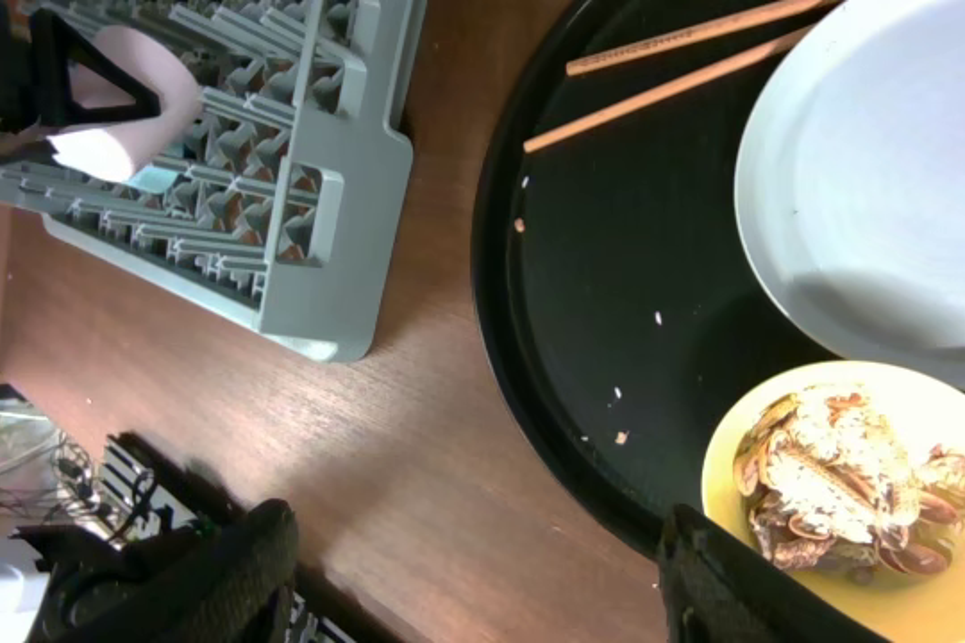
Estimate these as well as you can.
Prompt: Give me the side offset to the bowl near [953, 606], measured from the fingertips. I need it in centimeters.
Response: Right 19.5 centimeters.

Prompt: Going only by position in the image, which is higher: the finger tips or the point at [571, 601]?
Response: The finger tips.

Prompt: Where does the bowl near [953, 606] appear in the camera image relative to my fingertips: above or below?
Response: Below.

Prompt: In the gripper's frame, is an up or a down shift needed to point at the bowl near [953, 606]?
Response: Down.

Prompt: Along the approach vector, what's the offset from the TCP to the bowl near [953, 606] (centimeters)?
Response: 9.5 centimeters.

